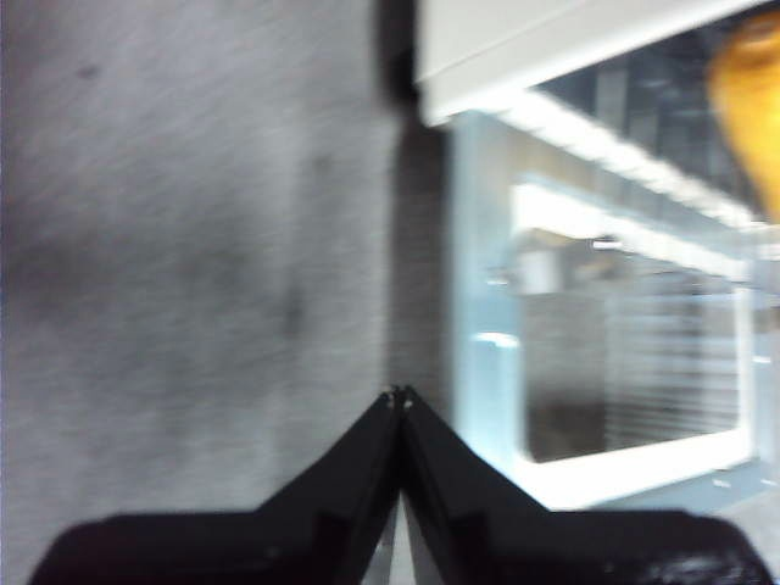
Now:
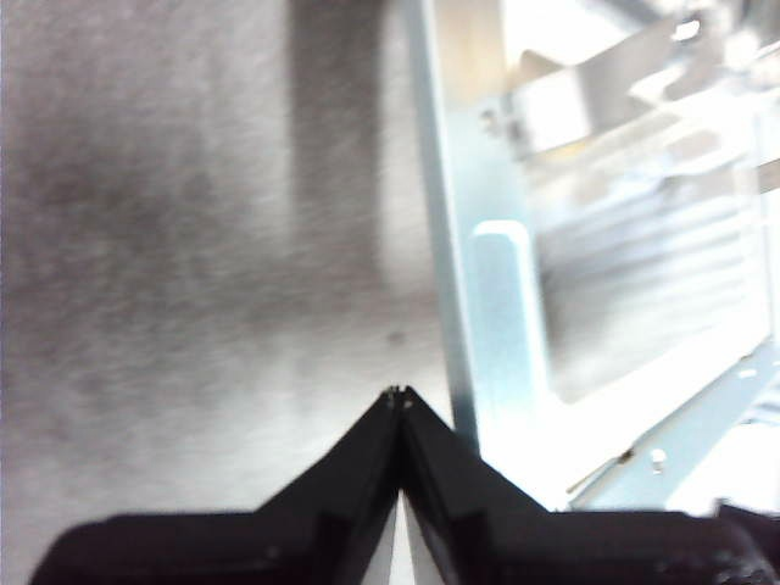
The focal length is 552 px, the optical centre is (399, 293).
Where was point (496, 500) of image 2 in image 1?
on the gripper
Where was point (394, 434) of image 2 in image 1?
on the gripper
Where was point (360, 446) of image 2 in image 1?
on the gripper
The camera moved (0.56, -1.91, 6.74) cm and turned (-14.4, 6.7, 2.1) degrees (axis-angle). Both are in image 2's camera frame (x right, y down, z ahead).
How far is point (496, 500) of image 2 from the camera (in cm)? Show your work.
In image 1: it moves with the camera, so can't triangulate
Estimated depth: about 8.1 cm
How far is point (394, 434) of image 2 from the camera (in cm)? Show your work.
In image 1: it moves with the camera, so can't triangulate
Estimated depth: about 10.7 cm
